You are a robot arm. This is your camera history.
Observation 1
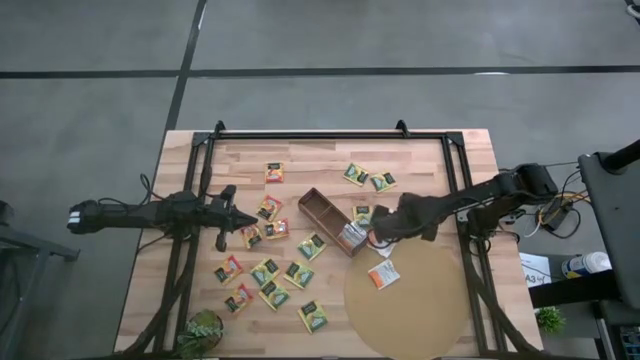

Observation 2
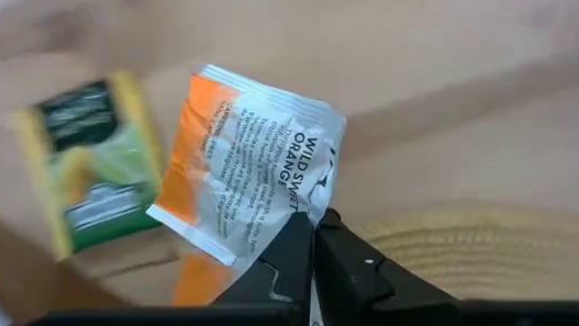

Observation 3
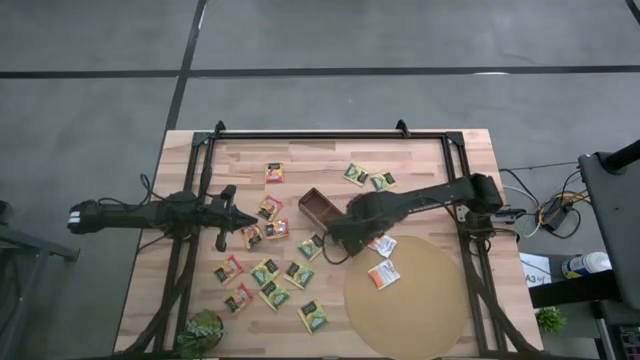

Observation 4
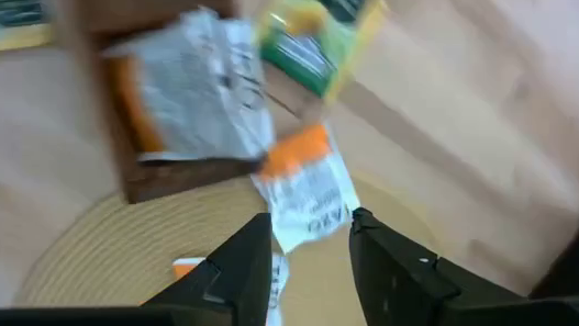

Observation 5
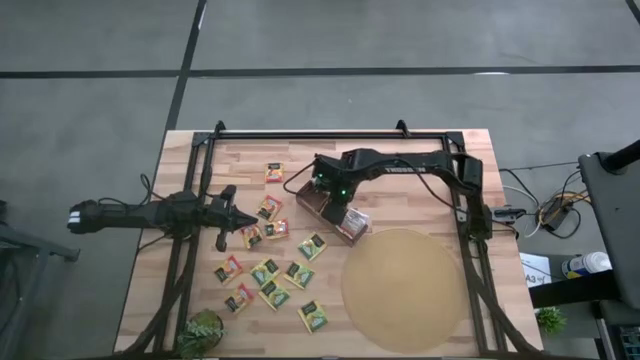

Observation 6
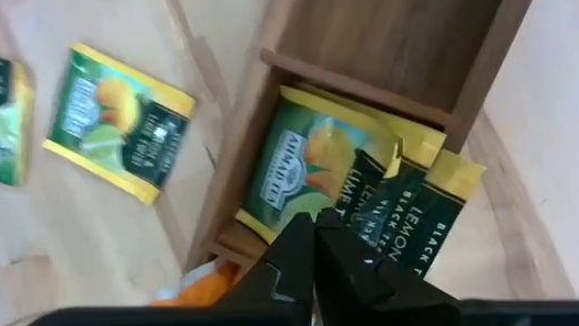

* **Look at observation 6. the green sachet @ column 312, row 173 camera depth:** 13.9 cm
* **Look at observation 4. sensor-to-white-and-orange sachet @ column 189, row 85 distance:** 17.3 cm
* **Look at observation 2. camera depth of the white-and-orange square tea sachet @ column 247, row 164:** 11.6 cm
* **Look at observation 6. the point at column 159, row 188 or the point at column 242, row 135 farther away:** the point at column 159, row 188
